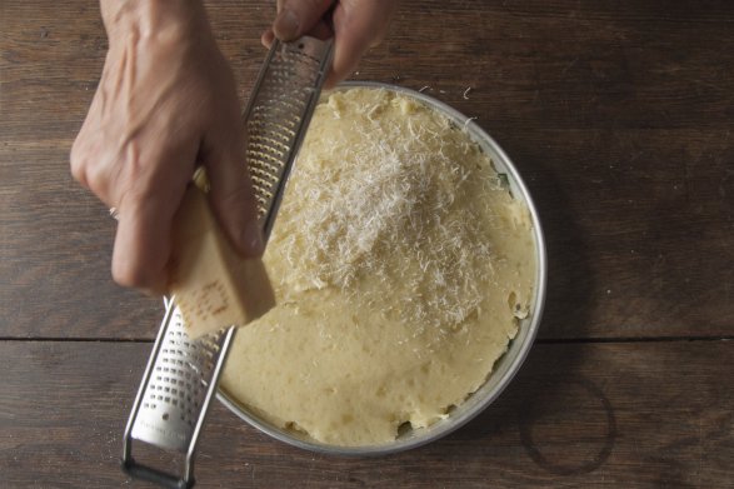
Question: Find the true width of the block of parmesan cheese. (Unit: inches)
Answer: around 2.1 inches

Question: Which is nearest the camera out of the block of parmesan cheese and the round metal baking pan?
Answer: the block of parmesan cheese

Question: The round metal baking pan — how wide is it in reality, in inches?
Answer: around 9.1 inches

